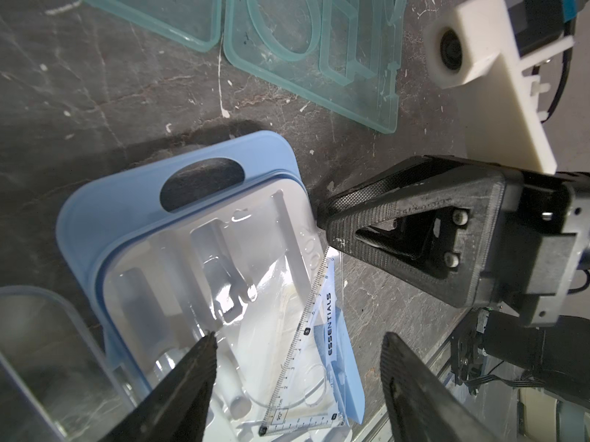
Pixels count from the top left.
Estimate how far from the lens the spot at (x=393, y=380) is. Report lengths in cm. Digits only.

8.6

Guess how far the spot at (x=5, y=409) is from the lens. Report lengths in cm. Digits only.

8.6

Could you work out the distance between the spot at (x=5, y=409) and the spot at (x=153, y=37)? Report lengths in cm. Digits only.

13.6

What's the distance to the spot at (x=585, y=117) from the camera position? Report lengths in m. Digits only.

0.465

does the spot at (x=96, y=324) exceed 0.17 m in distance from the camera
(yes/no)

No.

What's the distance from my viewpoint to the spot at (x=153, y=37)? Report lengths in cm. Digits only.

10.2

